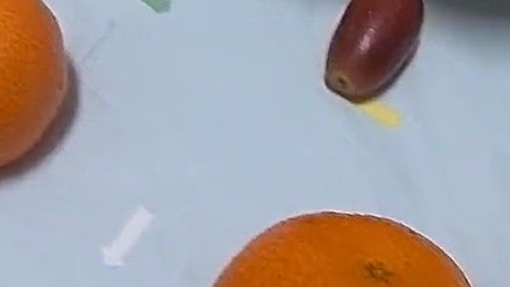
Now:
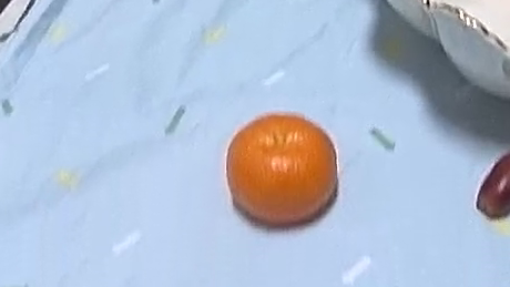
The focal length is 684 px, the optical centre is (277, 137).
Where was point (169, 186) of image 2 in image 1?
out of view
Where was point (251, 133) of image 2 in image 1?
out of view
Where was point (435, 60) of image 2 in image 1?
out of view
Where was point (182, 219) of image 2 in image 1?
out of view
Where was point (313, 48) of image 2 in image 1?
out of view
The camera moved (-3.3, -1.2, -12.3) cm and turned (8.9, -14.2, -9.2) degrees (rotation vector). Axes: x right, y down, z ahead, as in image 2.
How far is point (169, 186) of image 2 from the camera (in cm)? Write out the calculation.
In image 1: out of view, so can't triangulate
Estimated depth ≈ 29.9 cm
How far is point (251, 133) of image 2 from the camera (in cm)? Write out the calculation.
In image 1: out of view, so can't triangulate
Estimated depth ≈ 27.4 cm
